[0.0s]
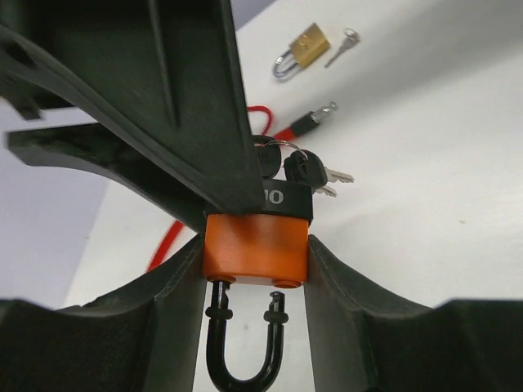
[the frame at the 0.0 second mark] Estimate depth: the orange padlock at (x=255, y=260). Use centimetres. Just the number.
11.8
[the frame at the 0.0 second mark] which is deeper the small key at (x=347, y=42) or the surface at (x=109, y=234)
surface at (x=109, y=234)
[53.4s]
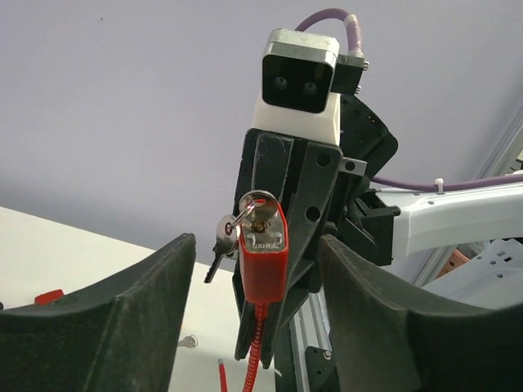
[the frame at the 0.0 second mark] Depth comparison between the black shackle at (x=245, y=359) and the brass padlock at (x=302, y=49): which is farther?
brass padlock
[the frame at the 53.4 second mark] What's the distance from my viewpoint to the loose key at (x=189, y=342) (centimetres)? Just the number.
46.9
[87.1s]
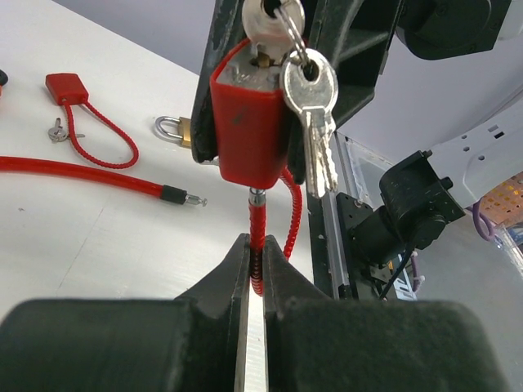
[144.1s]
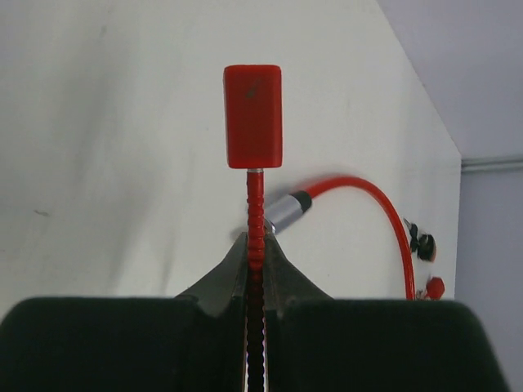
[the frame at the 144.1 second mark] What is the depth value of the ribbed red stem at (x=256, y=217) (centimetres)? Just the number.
10.8
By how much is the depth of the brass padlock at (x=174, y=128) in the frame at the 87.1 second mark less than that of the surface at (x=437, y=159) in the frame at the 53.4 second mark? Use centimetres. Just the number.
20.7
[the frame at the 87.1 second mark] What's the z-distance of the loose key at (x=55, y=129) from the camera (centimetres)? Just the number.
32.5
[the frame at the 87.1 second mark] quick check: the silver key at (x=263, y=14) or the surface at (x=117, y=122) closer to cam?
silver key at (x=263, y=14)
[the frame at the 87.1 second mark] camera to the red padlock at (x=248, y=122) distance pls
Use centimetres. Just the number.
7.5
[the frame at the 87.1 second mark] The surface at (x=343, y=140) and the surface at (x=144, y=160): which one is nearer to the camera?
surface at (x=144, y=160)
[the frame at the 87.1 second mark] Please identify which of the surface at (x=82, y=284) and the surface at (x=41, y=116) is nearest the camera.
surface at (x=82, y=284)
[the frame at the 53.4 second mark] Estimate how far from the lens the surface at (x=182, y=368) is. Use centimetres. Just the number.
42.9
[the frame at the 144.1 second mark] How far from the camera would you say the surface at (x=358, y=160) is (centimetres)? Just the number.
40.1
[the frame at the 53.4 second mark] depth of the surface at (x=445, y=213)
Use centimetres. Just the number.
29.8
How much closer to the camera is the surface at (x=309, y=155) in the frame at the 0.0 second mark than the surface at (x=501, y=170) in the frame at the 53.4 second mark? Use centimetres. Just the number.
45.1
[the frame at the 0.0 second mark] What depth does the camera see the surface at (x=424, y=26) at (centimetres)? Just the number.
27.0
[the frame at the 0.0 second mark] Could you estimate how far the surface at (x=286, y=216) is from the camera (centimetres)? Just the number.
12.8
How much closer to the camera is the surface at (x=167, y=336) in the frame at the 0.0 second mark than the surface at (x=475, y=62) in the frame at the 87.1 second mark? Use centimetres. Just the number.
48.8
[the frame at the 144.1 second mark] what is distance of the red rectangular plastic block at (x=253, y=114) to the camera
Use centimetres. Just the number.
9.7
